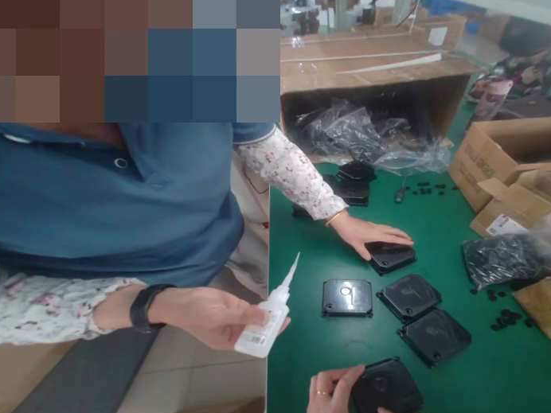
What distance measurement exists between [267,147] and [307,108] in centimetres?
56.3

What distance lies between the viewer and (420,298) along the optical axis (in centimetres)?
38.5

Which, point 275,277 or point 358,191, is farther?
point 358,191

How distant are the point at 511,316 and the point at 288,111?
0.949 metres

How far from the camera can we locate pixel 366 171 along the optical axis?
2.304 feet

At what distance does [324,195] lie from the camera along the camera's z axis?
0.457 metres

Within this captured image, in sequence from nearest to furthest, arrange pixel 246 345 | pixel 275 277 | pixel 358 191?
pixel 246 345, pixel 275 277, pixel 358 191

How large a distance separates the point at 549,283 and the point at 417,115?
2.647 ft

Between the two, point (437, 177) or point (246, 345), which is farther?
point (437, 177)

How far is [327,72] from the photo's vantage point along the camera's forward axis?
0.717 metres

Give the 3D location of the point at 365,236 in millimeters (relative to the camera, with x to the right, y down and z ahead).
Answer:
(175, 77, 458)

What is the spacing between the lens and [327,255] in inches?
21.67

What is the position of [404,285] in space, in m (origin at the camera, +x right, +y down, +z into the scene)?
(0.234, 0.191, 0.406)

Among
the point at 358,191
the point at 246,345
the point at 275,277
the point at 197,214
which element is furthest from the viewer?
the point at 358,191

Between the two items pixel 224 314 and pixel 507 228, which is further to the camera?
pixel 507 228

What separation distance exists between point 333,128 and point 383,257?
52.6 cm

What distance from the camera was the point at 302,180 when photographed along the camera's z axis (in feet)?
1.489

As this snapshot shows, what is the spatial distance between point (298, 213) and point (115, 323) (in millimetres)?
432

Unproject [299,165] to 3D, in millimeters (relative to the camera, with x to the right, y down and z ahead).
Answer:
(46, -92, 450)

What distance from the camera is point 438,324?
0.345m

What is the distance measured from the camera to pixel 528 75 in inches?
38.21

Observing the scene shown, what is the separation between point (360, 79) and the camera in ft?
2.104

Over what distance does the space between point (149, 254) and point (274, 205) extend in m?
0.337
